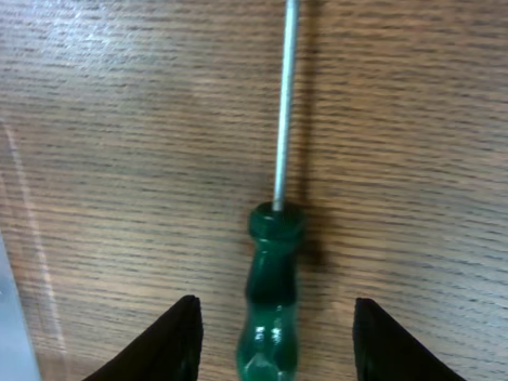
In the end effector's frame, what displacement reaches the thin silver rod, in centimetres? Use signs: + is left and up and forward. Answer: [-0.3, 7.5, 2.4]
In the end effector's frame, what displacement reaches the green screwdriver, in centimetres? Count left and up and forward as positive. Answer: [0.3, -1.2, 0.0]
